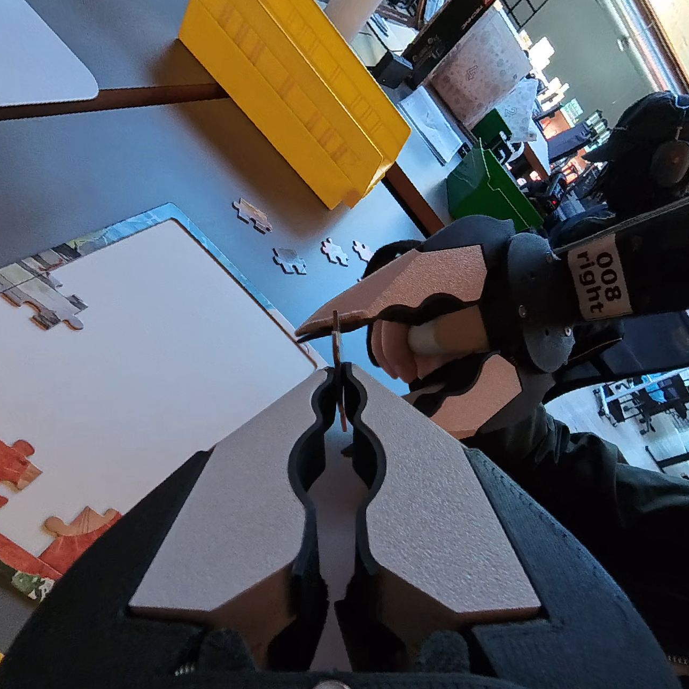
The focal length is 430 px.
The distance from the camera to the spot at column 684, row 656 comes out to 31.6 cm.
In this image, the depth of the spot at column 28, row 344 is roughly 26.1 cm.
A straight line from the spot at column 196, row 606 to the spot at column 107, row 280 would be 31.4 cm long.
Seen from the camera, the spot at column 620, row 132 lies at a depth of 107.8 cm.
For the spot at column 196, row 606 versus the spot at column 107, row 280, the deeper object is the spot at column 107, row 280.
